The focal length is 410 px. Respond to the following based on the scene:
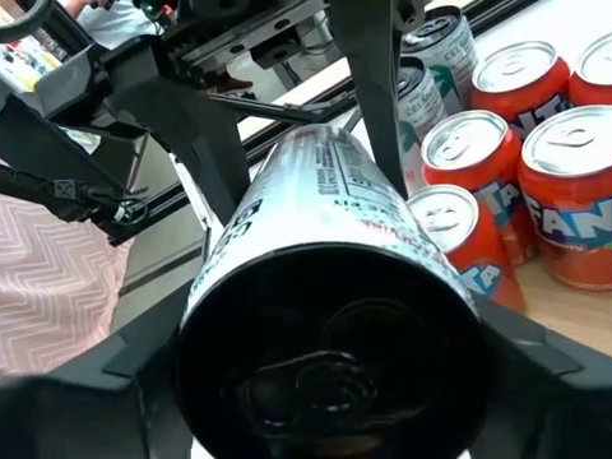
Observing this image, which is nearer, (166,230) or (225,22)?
(225,22)

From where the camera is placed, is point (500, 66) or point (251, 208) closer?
point (251, 208)

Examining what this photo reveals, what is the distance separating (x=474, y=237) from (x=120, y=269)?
2.979 meters

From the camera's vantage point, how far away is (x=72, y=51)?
0.620 meters

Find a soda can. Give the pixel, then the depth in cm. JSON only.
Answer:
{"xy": [455, 318], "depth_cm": 7.4}

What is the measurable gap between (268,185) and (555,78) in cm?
26.2

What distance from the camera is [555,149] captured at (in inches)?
9.62

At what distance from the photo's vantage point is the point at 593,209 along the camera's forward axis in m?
0.237

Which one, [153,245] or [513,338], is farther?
[153,245]

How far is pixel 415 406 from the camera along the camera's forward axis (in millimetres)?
78

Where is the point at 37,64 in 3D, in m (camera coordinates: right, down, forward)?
(-1.987, -1.225, 2.931)

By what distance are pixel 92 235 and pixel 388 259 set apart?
305.3 cm

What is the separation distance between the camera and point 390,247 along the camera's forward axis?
7.1 centimetres

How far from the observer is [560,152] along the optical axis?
24.2 cm

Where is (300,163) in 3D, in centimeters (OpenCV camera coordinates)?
(-0.2, -1.9, 12.1)

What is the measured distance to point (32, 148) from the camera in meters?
2.462

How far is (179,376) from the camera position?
0.226 feet

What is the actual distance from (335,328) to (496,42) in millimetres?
653
